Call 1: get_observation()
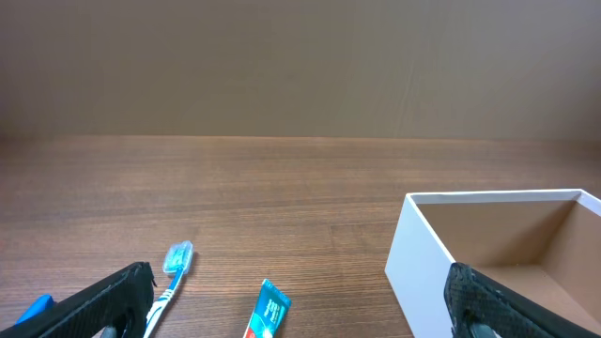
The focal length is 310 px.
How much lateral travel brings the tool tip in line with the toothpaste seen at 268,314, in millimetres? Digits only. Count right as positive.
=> -27
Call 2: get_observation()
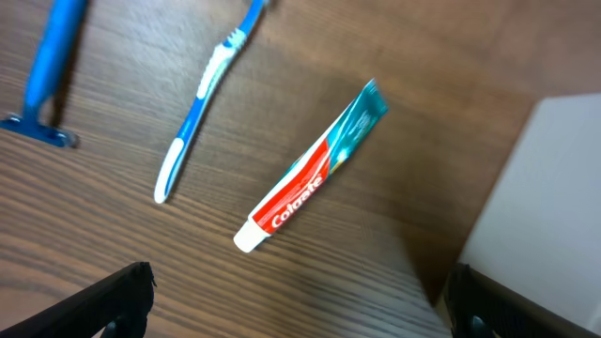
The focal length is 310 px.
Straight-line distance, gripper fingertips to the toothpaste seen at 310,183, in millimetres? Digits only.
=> 111
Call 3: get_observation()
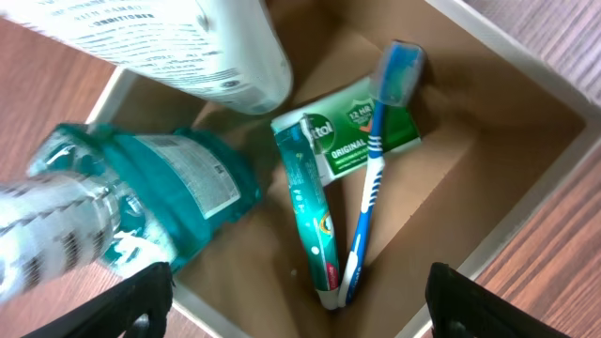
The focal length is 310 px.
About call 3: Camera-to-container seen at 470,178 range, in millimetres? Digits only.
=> 189
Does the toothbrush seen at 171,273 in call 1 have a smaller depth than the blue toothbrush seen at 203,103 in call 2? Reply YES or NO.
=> NO
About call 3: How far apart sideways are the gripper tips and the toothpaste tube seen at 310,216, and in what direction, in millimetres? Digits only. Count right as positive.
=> 7
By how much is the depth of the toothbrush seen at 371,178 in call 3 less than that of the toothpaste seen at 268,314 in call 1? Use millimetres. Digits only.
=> 54
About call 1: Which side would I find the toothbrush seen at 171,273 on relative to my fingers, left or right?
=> left
